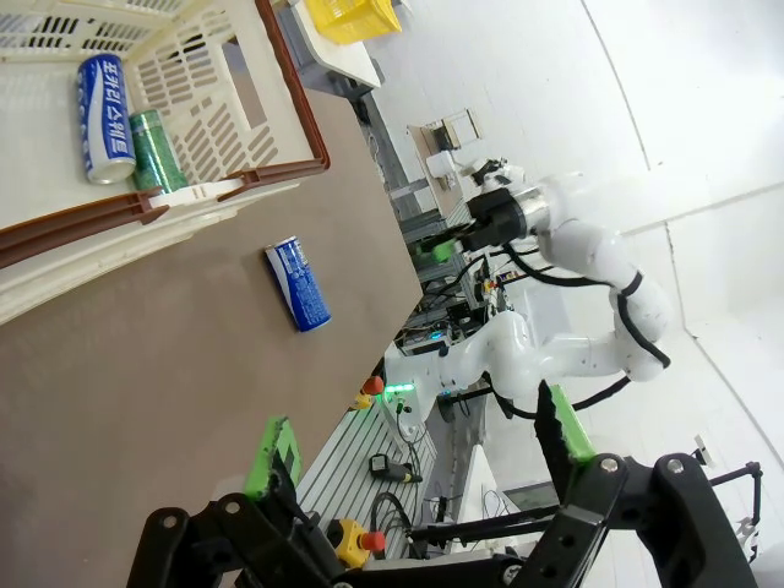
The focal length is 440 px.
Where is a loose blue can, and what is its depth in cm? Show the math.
Location: (298, 282)
Edges: (280, 243), (316, 327)
Span in pixels = sqrt((316 - 280)^2 + (327 - 243)^2) = 91 px
Actual span ≈ 13.2 cm
Depth = focal length * actual span / span in pixels = 440 * 13.2 / 91 = 63.8 cm
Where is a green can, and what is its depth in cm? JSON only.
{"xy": [158, 151], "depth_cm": 39.9}
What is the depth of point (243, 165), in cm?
42.4
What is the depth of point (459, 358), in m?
1.090
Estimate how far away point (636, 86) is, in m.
3.418
